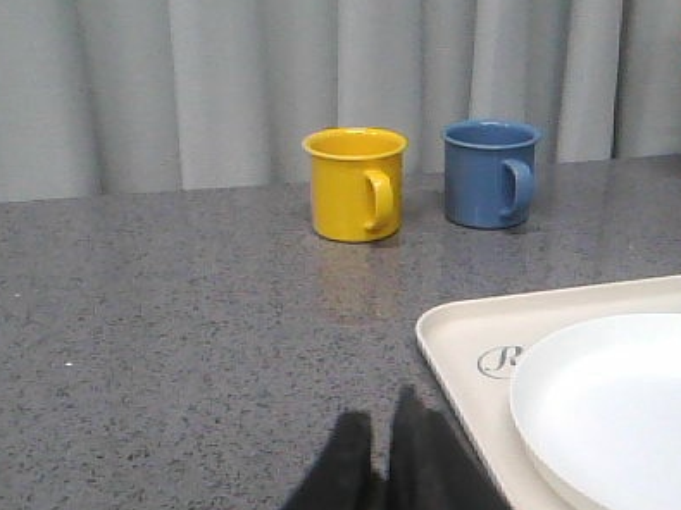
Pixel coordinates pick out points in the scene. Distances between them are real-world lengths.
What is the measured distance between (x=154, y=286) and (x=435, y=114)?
0.33 m

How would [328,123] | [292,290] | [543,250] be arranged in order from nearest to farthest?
[292,290] < [543,250] < [328,123]

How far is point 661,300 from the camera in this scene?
0.52 meters

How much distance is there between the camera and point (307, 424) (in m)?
0.41

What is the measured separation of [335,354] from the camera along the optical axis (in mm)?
477

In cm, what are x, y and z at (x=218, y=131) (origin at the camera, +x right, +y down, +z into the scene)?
(-10.4, -10.5, 73.4)

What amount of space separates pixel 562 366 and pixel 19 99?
19.32 inches

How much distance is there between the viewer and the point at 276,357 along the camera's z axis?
1.558ft

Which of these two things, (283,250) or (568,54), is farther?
(568,54)

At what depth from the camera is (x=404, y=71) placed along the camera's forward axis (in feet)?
2.46

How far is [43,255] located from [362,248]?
22.7 cm

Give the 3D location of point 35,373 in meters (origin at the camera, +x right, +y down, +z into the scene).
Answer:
(-0.164, 0.064, 0.470)

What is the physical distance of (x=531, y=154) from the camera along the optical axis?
62.5 cm

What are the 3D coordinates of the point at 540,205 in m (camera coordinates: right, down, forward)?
(0.167, -0.041, 0.697)

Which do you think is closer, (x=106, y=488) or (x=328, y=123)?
(x=106, y=488)

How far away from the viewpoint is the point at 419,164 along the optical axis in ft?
2.60

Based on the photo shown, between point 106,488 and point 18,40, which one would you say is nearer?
point 106,488

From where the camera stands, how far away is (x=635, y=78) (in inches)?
31.33

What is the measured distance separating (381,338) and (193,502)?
0.17m

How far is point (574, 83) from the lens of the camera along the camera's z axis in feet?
2.55

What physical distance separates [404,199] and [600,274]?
20.5 cm

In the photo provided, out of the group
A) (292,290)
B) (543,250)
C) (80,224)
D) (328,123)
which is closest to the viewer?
(292,290)

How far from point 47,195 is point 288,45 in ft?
0.79
